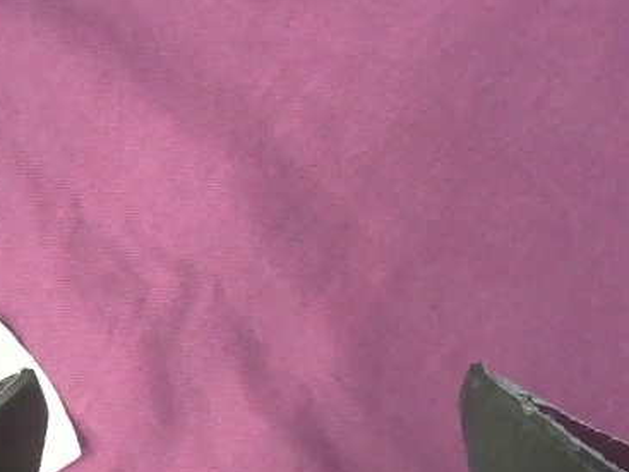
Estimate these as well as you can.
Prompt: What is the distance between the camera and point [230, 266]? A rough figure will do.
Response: about 247 mm

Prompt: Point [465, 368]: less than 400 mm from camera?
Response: yes

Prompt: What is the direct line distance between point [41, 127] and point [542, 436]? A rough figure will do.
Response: about 208 mm

